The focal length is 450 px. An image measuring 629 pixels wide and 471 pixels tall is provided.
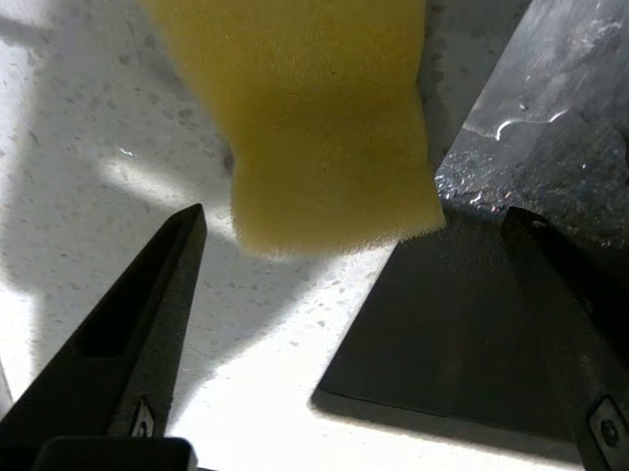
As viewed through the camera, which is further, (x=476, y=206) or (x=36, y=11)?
(x=476, y=206)

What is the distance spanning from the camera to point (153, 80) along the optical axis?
12.6 centimetres

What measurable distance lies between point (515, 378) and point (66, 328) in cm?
26.8

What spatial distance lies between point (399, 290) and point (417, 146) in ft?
0.746

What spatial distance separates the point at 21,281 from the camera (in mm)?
185

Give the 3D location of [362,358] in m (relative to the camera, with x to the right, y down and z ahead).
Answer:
(0.030, 0.076, 0.277)

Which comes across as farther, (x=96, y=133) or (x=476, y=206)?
(x=476, y=206)

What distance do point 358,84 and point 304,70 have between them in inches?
0.55

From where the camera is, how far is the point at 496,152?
37.5 cm

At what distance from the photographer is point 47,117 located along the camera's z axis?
135mm

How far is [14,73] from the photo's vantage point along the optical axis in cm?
12.7

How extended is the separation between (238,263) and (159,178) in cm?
4.3

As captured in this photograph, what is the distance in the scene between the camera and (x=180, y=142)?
13.8 cm

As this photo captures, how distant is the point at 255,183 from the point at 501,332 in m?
0.266

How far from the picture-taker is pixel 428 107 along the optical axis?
0.409 ft

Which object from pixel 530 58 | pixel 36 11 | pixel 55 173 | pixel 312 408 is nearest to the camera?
pixel 36 11

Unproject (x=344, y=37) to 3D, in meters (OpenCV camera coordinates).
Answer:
(0.007, -0.047, 0.107)

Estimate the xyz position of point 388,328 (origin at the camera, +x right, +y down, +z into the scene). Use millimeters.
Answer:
(50, 63, 303)

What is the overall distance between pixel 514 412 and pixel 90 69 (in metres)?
0.285

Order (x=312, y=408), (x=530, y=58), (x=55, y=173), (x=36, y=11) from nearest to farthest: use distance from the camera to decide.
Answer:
1. (x=36, y=11)
2. (x=55, y=173)
3. (x=312, y=408)
4. (x=530, y=58)

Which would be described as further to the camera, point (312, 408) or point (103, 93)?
point (312, 408)

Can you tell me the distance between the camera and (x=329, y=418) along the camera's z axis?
0.801ft

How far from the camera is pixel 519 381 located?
0.294 meters
